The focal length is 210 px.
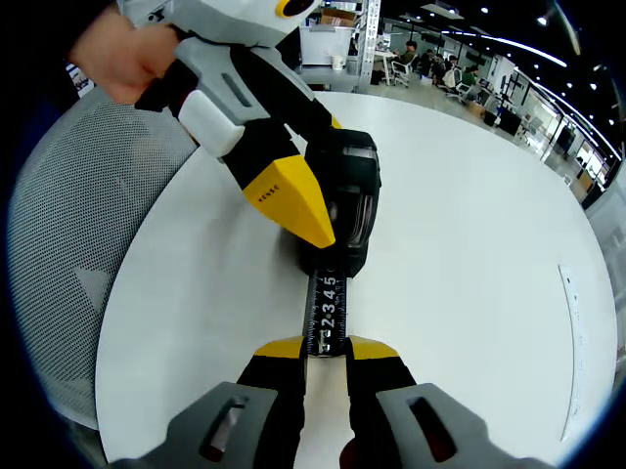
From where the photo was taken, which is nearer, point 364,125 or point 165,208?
point 165,208

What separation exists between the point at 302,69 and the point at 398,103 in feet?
2.46

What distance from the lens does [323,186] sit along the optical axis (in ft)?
0.34

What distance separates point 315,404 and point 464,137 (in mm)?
490

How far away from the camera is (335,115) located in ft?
1.03

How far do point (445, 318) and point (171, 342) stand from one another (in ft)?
0.70

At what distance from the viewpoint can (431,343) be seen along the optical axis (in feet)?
0.40

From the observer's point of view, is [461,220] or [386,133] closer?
[461,220]

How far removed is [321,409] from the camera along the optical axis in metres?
0.10

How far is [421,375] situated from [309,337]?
85 mm

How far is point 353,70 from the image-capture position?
0.77m

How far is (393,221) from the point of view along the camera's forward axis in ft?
0.60

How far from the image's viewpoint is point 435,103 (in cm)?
270.7

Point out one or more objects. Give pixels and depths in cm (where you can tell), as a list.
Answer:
- grey mesh chair (88, 225)
- case (346, 201): 10.6 cm

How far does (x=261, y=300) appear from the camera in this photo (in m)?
0.14

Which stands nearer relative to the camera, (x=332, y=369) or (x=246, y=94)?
(x=246, y=94)

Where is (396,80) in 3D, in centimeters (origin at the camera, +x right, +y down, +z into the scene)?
(157.9, -333.0, 317.0)

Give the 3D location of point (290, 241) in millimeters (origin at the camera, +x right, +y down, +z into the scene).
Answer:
(-24, 1, 169)
